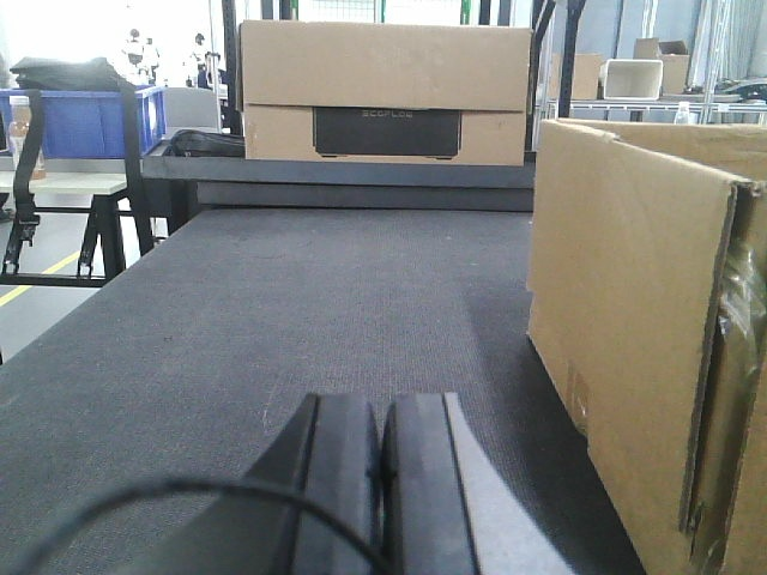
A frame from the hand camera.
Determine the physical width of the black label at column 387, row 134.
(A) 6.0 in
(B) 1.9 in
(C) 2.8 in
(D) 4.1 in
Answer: C
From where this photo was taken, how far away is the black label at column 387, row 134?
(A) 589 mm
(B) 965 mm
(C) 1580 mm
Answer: B
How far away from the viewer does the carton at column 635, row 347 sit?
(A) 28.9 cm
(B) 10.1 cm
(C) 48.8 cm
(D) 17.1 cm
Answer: A
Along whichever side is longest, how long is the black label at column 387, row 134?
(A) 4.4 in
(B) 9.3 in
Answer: B
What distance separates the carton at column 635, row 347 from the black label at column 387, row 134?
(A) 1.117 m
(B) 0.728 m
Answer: B
